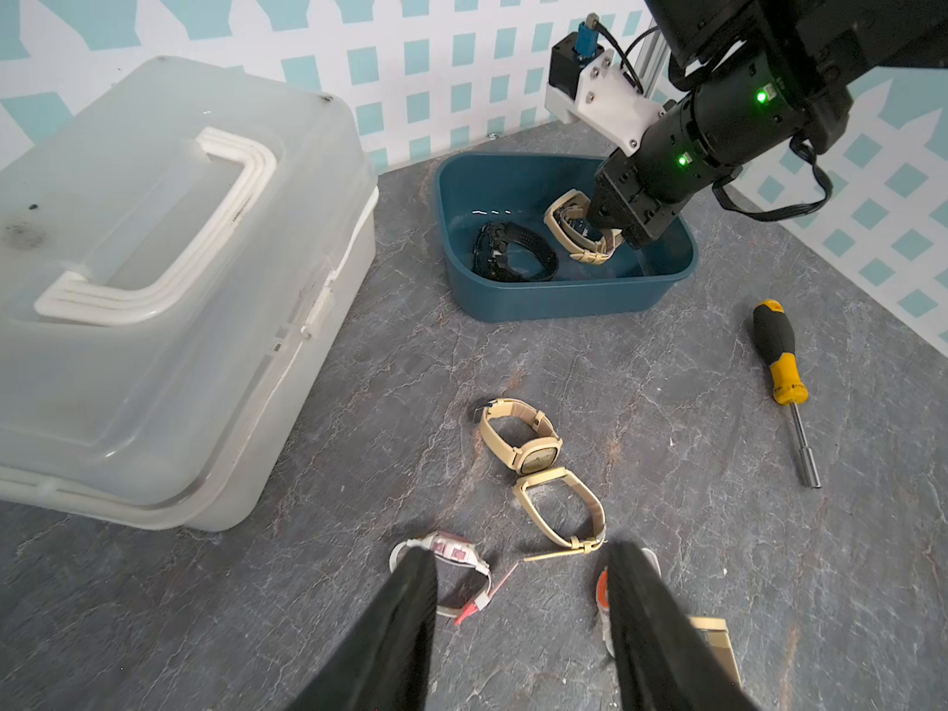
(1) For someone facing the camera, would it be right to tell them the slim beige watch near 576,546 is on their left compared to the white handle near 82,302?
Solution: yes
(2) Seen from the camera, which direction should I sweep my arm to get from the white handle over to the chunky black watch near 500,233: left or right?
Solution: right
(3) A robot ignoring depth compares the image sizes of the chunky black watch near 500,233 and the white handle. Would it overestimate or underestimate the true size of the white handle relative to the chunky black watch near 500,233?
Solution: overestimate
